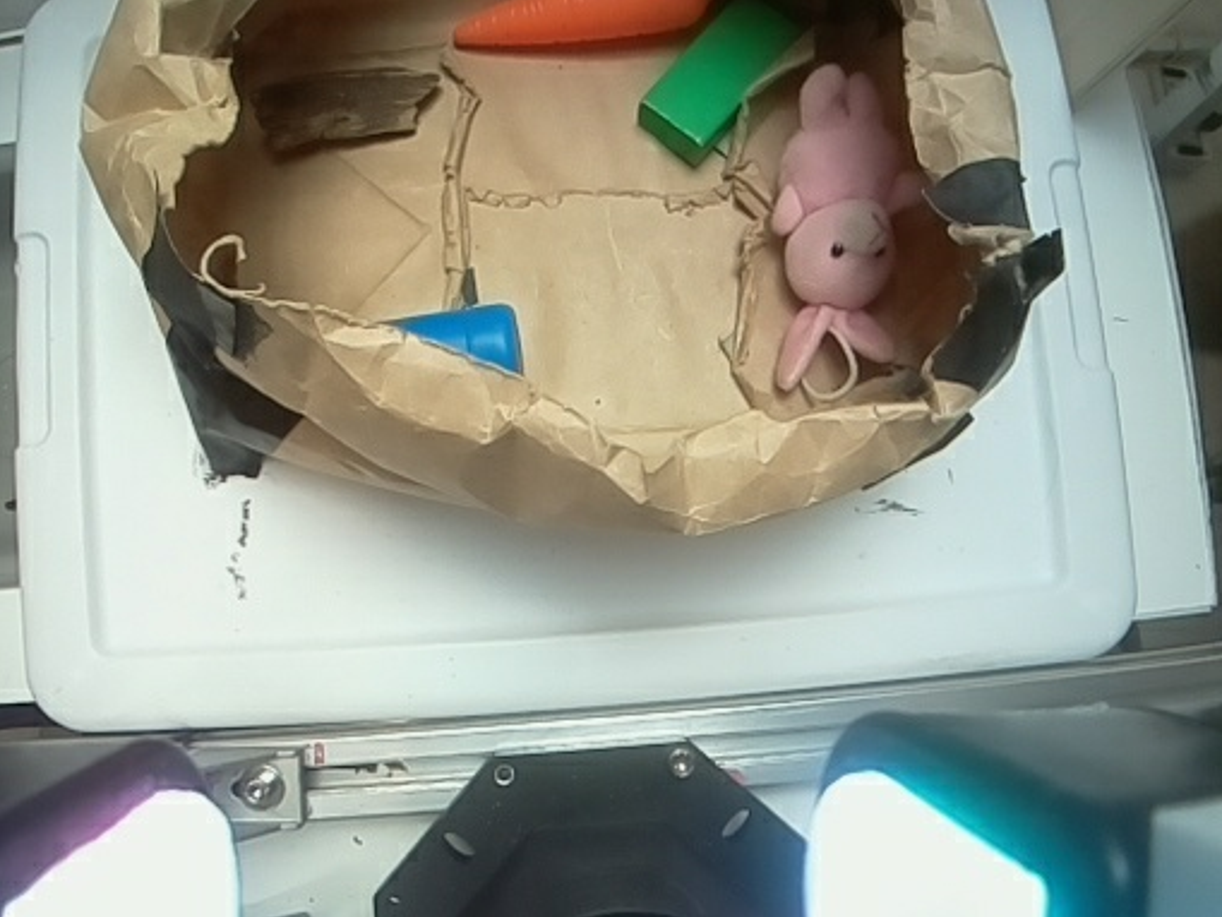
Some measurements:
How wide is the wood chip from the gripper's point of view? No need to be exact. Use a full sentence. Width-wise, the wood chip comes in at 3 centimetres.
